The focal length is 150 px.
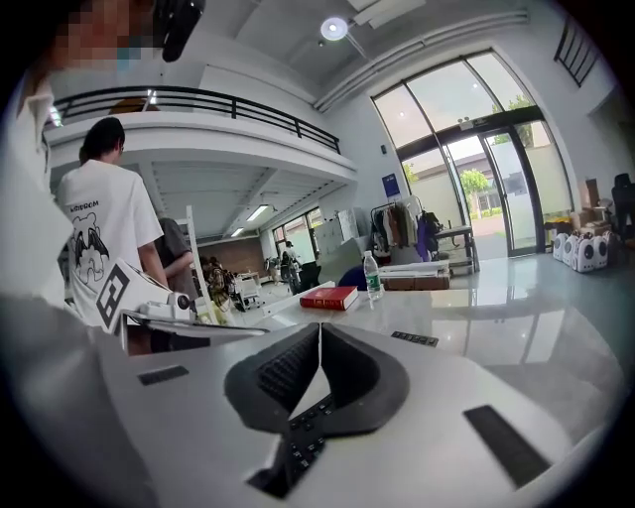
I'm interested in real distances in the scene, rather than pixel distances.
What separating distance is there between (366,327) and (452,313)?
0.952ft

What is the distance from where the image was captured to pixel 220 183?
2.44 m

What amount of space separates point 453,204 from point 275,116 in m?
3.81

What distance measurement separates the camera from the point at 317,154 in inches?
95.99

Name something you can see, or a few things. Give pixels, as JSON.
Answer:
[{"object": "white printed T-shirt", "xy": [104, 223]}]

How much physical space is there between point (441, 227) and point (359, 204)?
1827mm

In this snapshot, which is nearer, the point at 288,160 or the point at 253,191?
the point at 288,160

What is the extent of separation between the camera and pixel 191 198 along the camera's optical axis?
8.336 ft

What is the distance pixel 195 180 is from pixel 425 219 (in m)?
4.13

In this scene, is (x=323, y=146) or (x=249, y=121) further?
(x=323, y=146)

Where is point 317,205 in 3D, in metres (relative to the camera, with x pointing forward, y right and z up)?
(4.562, -0.060, 1.459)

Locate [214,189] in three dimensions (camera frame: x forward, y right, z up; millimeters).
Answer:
(2555, -2121, 1292)

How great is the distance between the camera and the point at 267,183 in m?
2.58

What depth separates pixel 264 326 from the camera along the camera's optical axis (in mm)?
628

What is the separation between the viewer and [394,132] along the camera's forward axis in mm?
2659

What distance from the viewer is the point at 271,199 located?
3.89m

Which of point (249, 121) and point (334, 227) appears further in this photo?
point (334, 227)

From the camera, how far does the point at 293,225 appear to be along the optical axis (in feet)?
17.64
